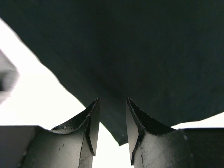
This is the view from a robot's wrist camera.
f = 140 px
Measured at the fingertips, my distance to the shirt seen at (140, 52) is 5.9 cm.
